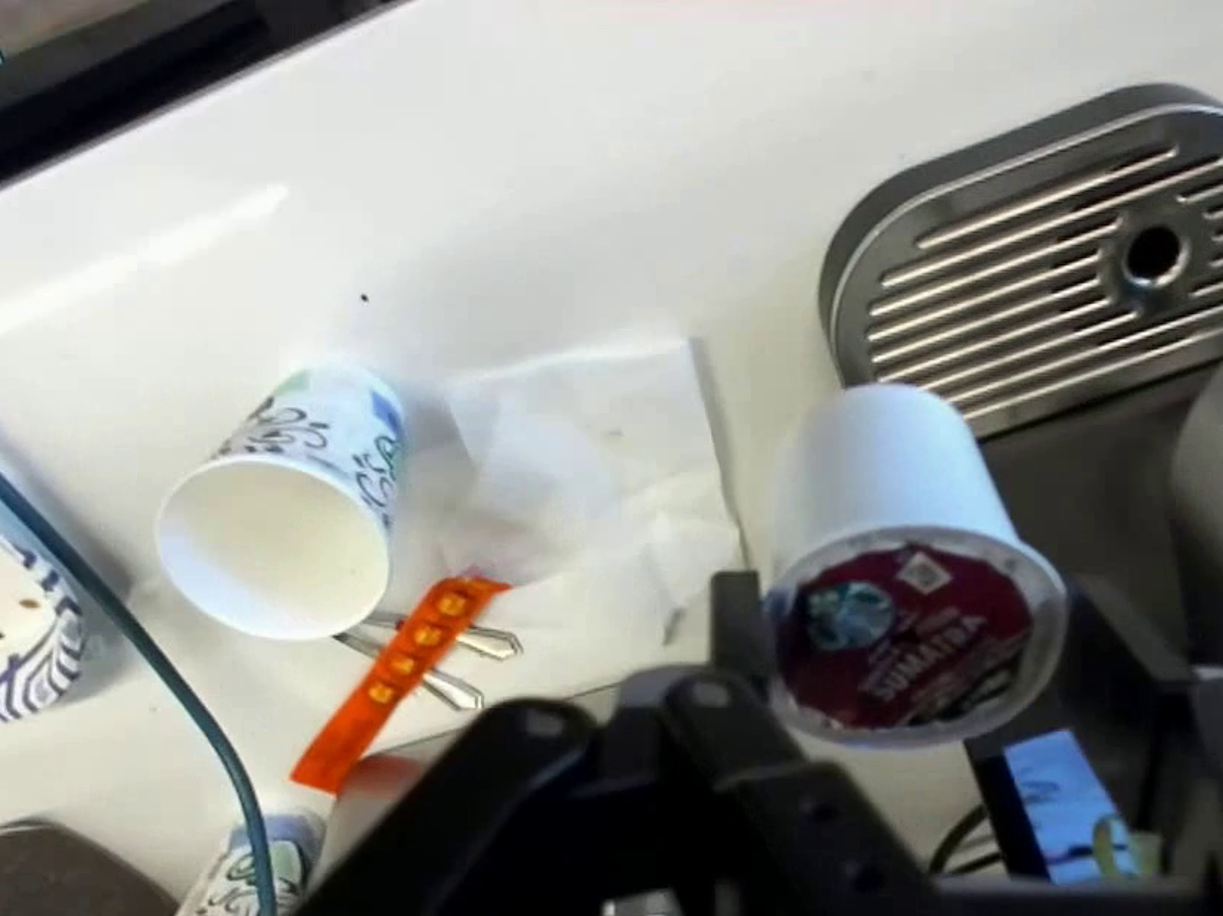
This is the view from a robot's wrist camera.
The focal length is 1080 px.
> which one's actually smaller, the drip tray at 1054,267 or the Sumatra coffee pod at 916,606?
the Sumatra coffee pod
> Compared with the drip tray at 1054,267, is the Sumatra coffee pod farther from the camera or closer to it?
closer
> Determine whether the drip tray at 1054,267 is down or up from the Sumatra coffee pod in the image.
up
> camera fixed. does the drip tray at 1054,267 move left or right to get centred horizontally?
left
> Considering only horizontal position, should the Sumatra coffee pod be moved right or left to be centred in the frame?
left
